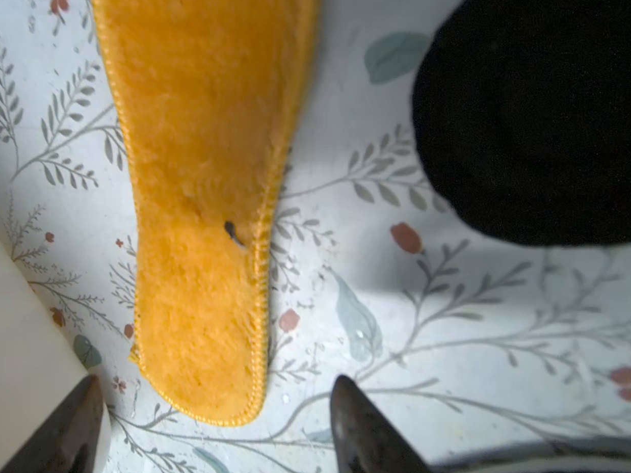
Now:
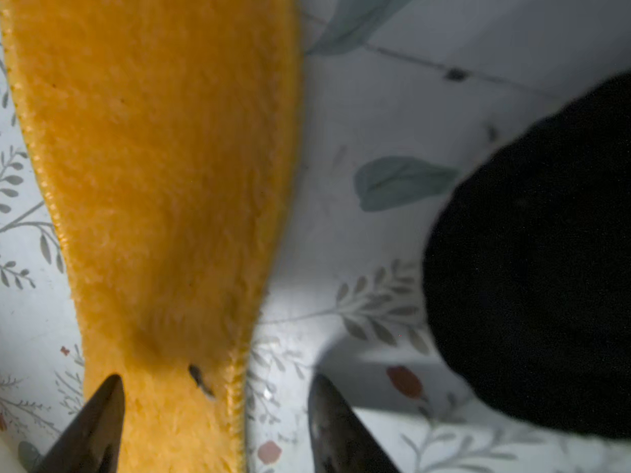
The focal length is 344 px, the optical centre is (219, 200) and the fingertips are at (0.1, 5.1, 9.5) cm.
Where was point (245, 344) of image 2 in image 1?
[271, 203]
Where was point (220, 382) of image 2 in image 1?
[250, 236]
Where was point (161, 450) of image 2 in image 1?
[198, 312]
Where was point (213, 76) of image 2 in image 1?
out of view
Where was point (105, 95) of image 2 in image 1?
out of view
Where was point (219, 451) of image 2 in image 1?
[247, 305]
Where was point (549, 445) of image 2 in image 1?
[530, 284]
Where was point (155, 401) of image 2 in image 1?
[195, 263]
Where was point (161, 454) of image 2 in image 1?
[198, 317]
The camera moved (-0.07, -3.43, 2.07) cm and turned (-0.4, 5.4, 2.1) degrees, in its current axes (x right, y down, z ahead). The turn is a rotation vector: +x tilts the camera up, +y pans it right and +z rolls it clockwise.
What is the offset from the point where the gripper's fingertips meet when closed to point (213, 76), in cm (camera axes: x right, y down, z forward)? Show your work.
Match in image 1: out of view, so can't triangulate
Estimated depth ≈ 7.9 cm
Right of the camera = (x - centre x) × depth / focal length = (213 - 219) × 7.9 / 344 = -0.1 cm
Down from the camera = (y - centre y) × depth / focal length = (76 - 200) × 7.9 / 344 = -2.8 cm
Offset = (right, down, depth) - fingertips = (-0.1, -2.8, 7.9) - (0.1, 5.1, 9.5) = (-0.2, -7.9, -1.6) cm
Would closing now pinch that exact spot? no
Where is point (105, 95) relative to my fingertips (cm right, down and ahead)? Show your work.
Match in image 1: out of view, so can't triangulate
Estimated depth ≈ 8.8 cm
Right of the camera ≈ -2.9 cm
Down from the camera ≈ -2.5 cm
Offset = (right, down, depth) - fingertips = (-2.9, -2.5, 8.8) - (0.1, 5.1, 9.5) = (-3.0, -7.6, -0.7) cm
Would closing now pinch that exact spot? no
